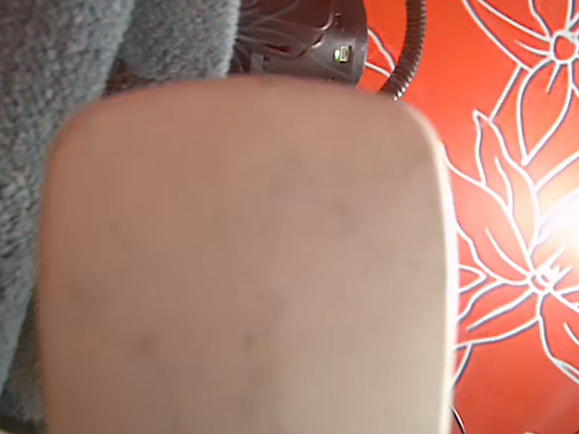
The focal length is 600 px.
Are the camera and the spot at (495, 4) separated by more than 100 cm?
No
How far back from the lens is the spot at (38, 415)? (Unit: cm) Number only.
11.1
What's the camera's distance to the spot at (554, 415)? (Unit: cm) Number only.
87.8
How far does the camera sit from the spot at (569, 72)? (Unit: cm) Number only.
81.1
What's the range from the camera to the spot at (574, 72)? (Unit: cm) Number only.
81.1
Give the depth of the spot at (31, 73) relative to the camera. (Unit: cm) Number only.
10.3
